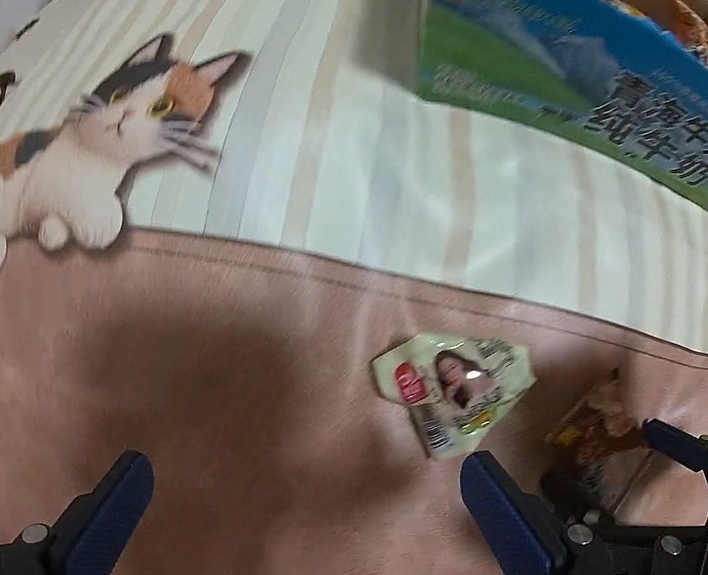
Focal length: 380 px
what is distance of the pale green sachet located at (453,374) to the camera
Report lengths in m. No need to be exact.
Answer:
~0.17 metres
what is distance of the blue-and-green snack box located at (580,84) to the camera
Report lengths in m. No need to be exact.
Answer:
~0.17 metres
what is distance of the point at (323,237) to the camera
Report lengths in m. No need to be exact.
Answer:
~0.19 metres
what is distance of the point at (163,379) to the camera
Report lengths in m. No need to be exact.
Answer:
~0.17 metres
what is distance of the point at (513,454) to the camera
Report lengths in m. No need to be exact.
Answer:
~0.17 metres
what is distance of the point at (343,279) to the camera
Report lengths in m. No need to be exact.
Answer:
~0.19 metres
